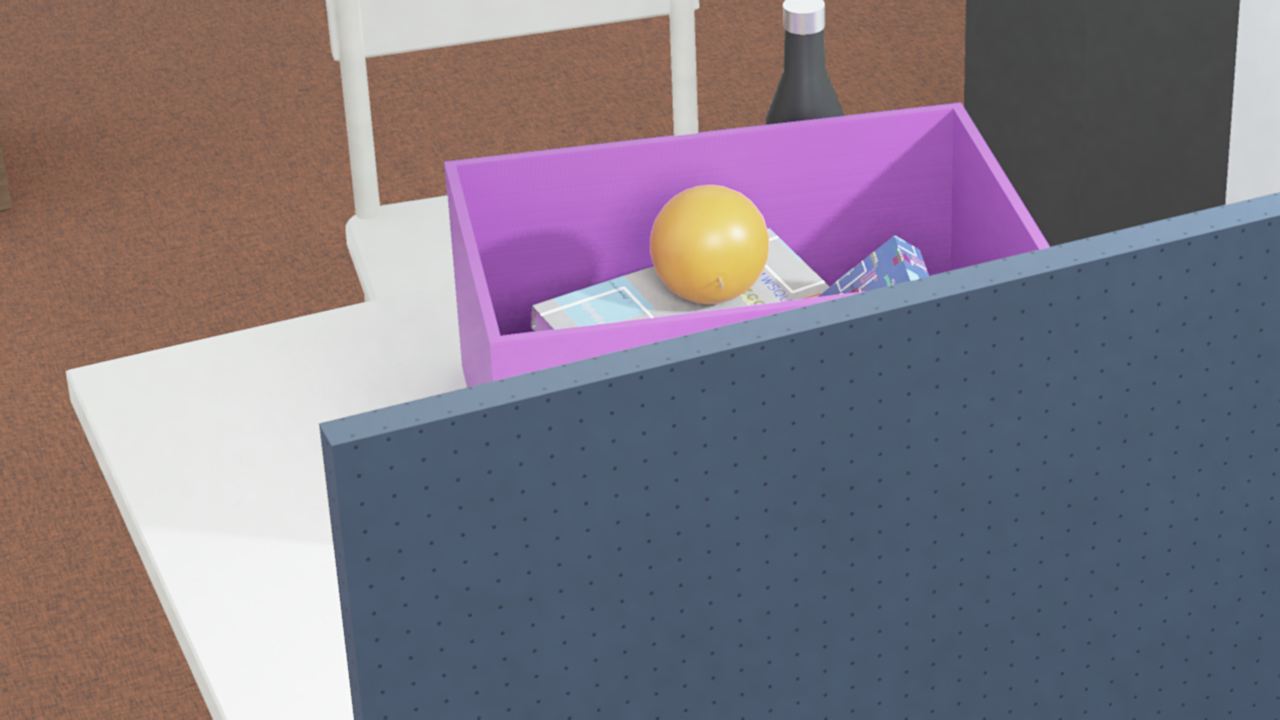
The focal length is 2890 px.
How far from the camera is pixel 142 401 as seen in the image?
2127mm

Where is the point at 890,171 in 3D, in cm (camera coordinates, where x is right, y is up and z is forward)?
(18.4, 13.8, 212.3)

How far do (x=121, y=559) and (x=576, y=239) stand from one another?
5.245 feet

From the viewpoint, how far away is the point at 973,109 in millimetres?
4202

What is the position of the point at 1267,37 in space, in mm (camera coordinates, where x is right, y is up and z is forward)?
(523, 269, 2410)

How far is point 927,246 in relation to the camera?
216.1 cm

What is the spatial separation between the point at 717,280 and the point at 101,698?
1.559 metres

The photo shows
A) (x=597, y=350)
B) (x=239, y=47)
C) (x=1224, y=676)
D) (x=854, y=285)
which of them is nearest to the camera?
(x=1224, y=676)

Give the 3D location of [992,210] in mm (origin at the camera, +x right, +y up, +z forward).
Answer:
(248, 105, 2030)

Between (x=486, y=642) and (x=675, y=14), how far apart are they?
204.3cm

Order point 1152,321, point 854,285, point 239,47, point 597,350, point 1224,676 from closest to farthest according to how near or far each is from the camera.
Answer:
point 1152,321, point 1224,676, point 597,350, point 854,285, point 239,47

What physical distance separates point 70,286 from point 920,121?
2.286m

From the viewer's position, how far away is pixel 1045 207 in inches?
159.64

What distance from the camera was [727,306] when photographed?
2.023m

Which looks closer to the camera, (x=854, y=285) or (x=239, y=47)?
(x=854, y=285)

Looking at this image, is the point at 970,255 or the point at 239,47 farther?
the point at 239,47

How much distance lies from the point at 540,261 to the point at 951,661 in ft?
2.479

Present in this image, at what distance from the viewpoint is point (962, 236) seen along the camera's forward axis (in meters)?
2.126

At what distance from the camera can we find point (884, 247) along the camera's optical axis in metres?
1.982

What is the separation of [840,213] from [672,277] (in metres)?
0.200

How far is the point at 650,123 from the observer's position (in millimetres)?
4522

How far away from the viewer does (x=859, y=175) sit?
2120 mm

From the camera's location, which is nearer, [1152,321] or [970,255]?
[1152,321]
